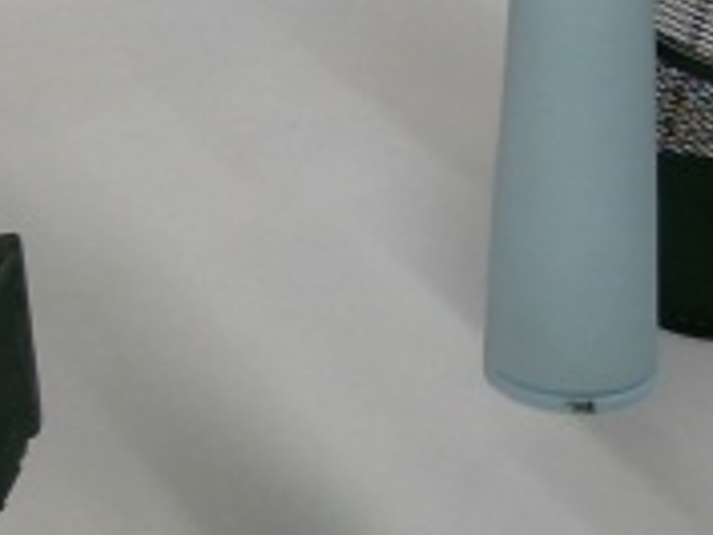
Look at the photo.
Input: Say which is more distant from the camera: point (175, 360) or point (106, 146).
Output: point (106, 146)
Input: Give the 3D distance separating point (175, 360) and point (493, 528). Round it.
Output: 11 centimetres
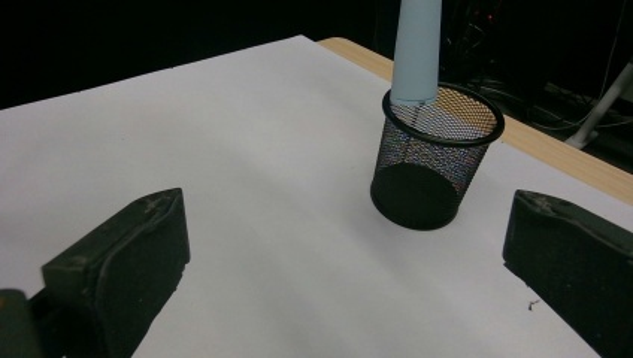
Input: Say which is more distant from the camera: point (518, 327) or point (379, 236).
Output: point (379, 236)
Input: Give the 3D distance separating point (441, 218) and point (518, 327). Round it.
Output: 9 centimetres
